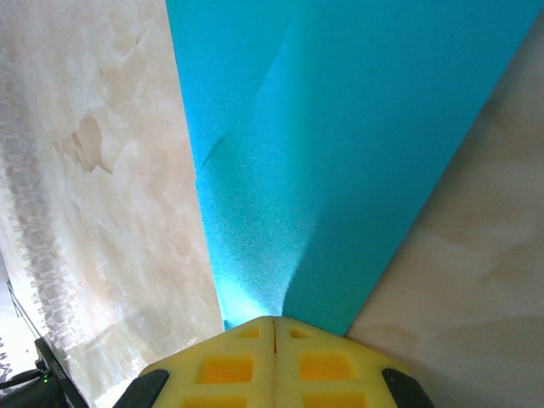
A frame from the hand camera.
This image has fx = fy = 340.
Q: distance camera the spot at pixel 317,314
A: 81 mm.
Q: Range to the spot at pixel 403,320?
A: 66 mm.
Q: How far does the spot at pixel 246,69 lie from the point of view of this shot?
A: 77 mm.
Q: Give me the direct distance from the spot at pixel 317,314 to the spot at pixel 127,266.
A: 118 mm.
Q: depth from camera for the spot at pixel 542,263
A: 48 mm.
